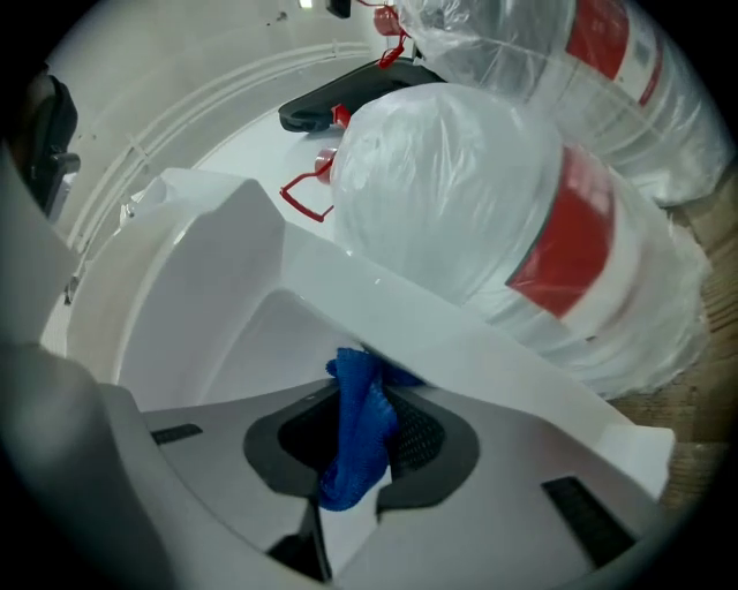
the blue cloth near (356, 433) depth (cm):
7.9
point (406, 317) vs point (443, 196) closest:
point (406, 317)
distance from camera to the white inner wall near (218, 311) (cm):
8.0
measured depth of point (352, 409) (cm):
8.3
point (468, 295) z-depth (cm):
12.0
